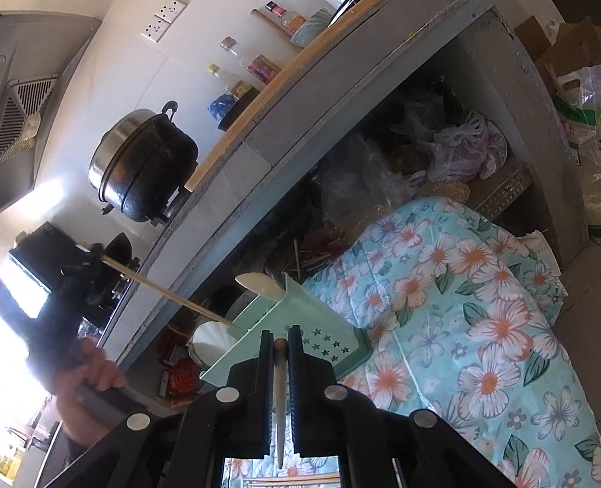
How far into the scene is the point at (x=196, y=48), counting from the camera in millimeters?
Approximately 770 millimetres.
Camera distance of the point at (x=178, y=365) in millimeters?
1035 millimetres, roughly.
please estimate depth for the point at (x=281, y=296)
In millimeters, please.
Estimated at 315 millimetres.
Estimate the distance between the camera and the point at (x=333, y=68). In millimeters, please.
Looks like 338 millimetres.
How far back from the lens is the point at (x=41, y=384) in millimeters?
Roughly 153 millimetres from the viewpoint.
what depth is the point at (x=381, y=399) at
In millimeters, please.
About 276 millimetres from the camera.
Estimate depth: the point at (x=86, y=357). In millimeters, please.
That's 211 millimetres.
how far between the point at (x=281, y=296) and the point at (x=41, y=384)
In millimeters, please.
I get 268 millimetres.
